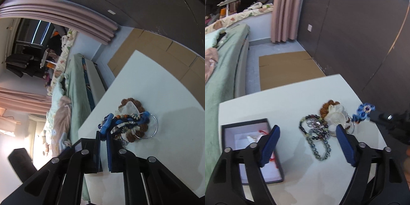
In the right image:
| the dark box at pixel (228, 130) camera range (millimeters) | 148 |
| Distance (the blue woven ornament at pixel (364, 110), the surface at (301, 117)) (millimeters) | 149 |
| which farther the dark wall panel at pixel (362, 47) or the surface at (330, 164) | dark wall panel at pixel (362, 47) |
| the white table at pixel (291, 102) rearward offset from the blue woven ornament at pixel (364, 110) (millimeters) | 102 |
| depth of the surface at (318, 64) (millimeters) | 1113 |
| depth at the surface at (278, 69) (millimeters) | 987 |
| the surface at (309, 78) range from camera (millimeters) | 978 |
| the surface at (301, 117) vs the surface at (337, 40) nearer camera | surface at (301, 117) |
